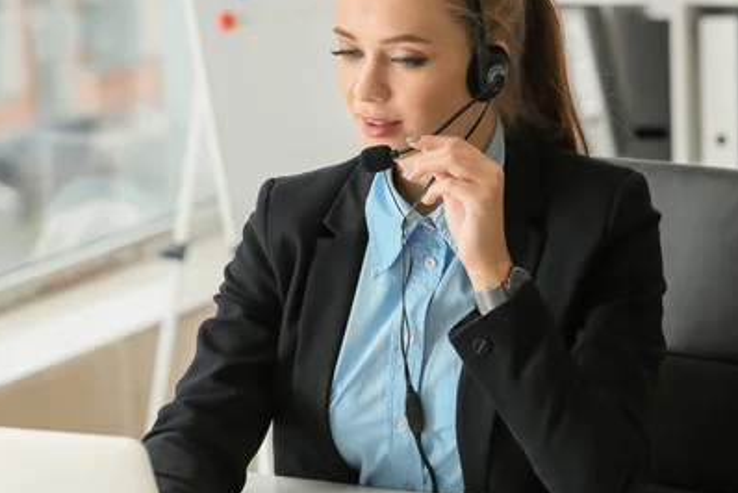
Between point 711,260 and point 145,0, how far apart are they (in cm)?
336

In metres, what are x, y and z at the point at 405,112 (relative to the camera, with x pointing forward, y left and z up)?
(2.58, -0.03, 0.13)

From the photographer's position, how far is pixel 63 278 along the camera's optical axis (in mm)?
5834

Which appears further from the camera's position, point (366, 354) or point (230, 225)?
point (230, 225)

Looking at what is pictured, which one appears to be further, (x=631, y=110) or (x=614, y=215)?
(x=631, y=110)

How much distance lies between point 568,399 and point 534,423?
0.12 ft

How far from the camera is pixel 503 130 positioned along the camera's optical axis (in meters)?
2.79

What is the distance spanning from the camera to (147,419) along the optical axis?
5.63 metres

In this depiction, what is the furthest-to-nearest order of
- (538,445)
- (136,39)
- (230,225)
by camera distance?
(136,39), (230,225), (538,445)

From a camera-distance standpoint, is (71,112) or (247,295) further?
(71,112)

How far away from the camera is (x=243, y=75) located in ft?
16.3

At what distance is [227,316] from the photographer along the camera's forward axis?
2.75 meters

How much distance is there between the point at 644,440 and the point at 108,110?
11.5 ft

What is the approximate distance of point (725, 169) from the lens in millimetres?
2798

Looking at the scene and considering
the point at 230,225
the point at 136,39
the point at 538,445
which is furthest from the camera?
the point at 136,39

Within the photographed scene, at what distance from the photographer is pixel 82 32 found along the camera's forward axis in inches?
225

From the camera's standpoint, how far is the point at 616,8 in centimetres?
629

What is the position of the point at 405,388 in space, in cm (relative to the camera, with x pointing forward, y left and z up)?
(263, -4, -14)

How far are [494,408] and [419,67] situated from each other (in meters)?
0.34

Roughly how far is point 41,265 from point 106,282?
252mm

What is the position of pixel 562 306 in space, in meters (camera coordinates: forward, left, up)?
(2.59, -0.19, -0.06)

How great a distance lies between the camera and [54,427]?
17.8 feet

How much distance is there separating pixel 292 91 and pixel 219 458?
2541 mm
